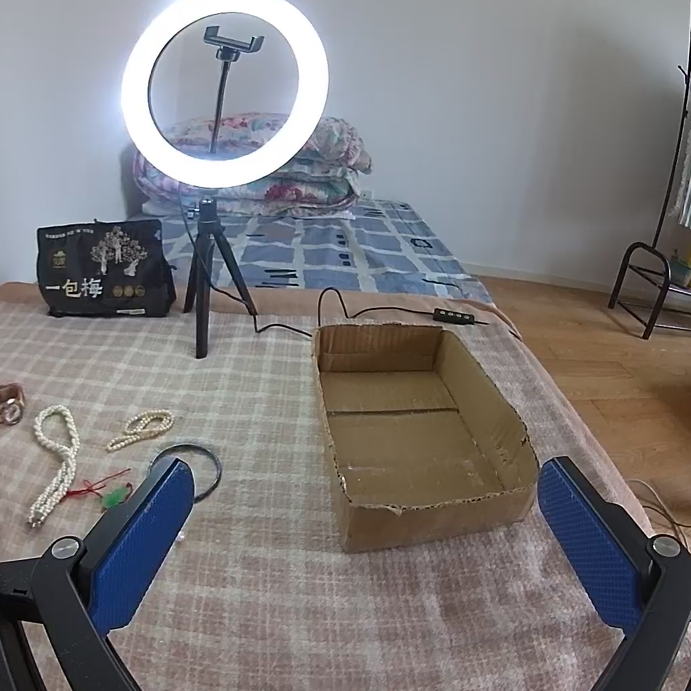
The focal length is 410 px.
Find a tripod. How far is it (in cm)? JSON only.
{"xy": [209, 228], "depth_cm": 50.0}
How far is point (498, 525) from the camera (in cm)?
31.3
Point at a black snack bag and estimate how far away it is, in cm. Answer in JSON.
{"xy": [95, 270], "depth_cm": 52.6}
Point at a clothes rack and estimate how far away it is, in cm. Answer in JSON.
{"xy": [668, 288], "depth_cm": 142.6}
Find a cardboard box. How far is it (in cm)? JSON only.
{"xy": [427, 450], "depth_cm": 39.8}
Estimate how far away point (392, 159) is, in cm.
162.5
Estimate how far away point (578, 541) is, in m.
0.079
